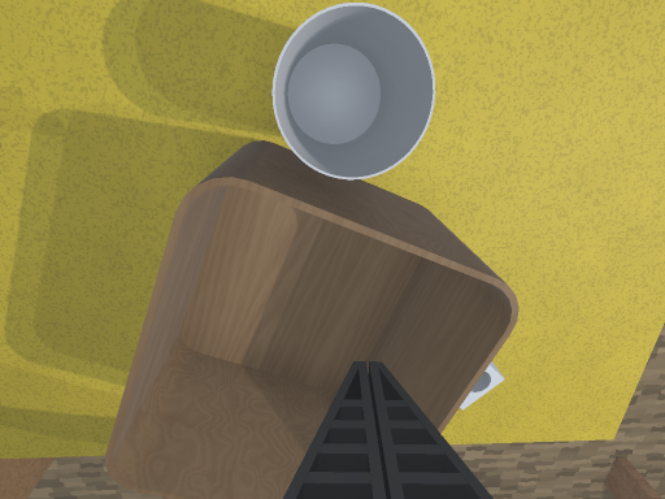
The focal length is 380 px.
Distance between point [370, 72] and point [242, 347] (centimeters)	28.5 centimetres
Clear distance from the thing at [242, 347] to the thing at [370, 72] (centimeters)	1.5 centimetres
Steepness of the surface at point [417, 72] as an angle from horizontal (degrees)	90°
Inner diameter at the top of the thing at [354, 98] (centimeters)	7.5 centimetres
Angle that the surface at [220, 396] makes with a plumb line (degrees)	0°
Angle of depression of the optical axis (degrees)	67°
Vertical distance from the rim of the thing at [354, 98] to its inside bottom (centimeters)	13.5 centimetres
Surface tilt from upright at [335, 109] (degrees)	90°
